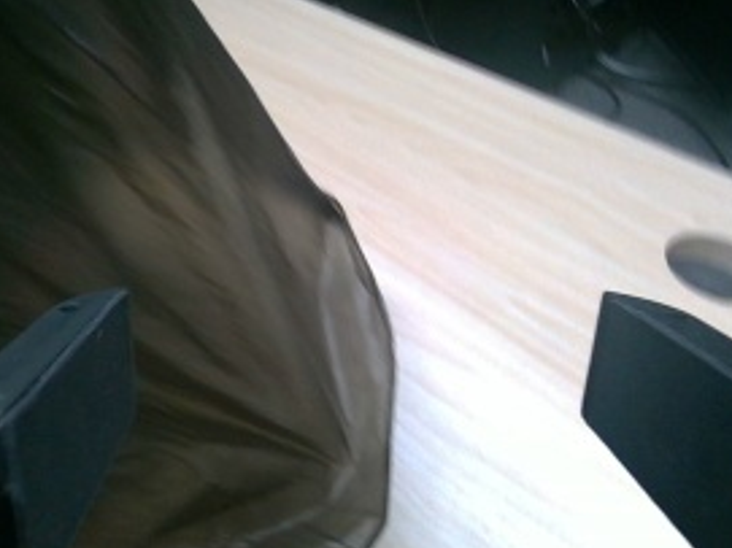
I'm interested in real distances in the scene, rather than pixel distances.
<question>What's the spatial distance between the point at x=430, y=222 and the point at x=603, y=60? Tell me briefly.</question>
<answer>About 1802 mm apart.</answer>
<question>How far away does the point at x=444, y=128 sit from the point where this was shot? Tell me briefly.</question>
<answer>Roughly 400 mm from the viewpoint.</answer>
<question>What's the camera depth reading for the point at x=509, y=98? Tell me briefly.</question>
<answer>Roughly 431 mm.</answer>
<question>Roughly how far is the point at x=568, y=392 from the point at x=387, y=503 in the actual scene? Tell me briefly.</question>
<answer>roughly 94 mm</answer>
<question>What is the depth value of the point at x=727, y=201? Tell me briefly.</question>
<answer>About 360 mm.</answer>
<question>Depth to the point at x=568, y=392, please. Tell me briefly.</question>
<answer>Close to 261 mm.</answer>
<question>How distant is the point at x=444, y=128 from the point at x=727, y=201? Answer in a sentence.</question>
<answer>It comes to 170 mm.</answer>
